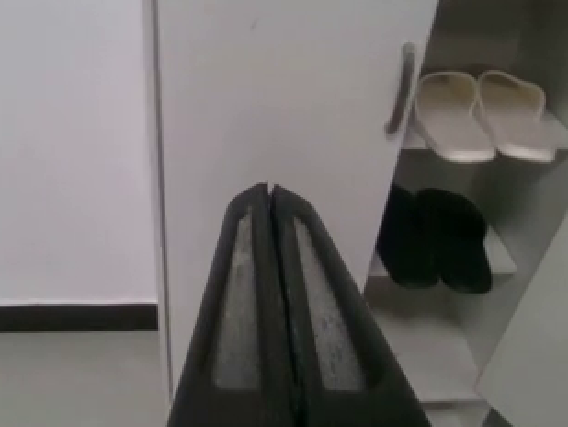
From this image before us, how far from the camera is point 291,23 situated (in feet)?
1.526

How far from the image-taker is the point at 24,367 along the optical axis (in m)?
0.940

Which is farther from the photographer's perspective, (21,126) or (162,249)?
(21,126)

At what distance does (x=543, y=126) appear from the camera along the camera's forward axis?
66.6cm

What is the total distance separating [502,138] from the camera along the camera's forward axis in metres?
0.629

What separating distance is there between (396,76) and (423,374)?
0.516 meters

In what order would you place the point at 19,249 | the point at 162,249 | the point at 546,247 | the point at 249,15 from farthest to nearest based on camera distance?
the point at 19,249 > the point at 546,247 > the point at 162,249 > the point at 249,15

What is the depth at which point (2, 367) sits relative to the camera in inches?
36.81

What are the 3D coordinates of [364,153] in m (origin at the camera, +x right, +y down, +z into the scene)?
(0.071, -0.053, 0.556)

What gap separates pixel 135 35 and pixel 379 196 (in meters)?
0.349

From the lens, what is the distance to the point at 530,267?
75.2 centimetres

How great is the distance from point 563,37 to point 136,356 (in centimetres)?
75.7

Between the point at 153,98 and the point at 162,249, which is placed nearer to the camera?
the point at 153,98

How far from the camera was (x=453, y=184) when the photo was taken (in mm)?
912

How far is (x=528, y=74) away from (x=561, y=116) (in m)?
0.093

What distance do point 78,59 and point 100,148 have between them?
0.128 m

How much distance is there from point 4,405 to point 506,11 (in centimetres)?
89.8

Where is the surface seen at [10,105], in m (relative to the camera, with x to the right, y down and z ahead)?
(-0.350, -0.137, 0.738)

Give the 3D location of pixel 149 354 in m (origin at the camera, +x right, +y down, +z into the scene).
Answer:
(-0.227, 0.236, 0.985)

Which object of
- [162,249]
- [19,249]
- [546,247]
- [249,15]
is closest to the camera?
[249,15]

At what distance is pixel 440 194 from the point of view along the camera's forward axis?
862 mm

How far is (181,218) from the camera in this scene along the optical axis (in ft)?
1.853

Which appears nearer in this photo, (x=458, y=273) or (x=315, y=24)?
(x=315, y=24)
